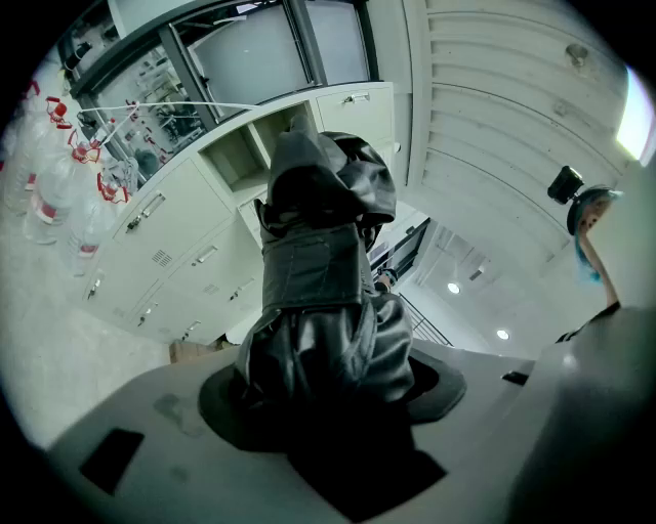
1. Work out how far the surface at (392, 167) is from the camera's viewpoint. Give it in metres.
0.853 m
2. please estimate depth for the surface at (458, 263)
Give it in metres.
3.018 m
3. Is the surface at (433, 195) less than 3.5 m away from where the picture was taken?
yes
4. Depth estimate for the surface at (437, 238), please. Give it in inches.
129.5 in
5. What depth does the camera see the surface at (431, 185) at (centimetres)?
165.7 cm
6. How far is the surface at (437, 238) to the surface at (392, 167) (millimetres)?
3279 mm
